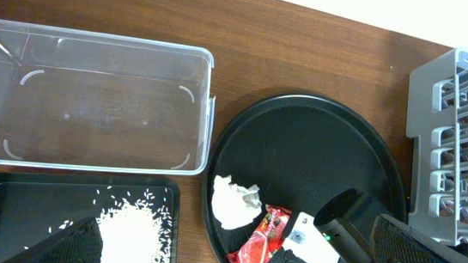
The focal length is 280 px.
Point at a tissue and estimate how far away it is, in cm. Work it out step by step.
Location: (236, 204)
Opposite edges: (212, 201), (261, 205)
Apparent size = sqrt((261 - 212)**2 + (205 - 201)**2) = 49 px
Real size ~ 8.0 cm
Distance = focal length * real size / apparent size = 280 * 8.0 / 49 = 45.7 cm
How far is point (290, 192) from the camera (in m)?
0.478
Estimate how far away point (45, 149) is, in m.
0.418
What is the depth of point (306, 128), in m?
0.518
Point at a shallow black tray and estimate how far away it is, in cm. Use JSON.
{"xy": [15, 204], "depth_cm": 38.8}
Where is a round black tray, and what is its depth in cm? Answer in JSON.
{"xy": [298, 147], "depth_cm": 50.4}
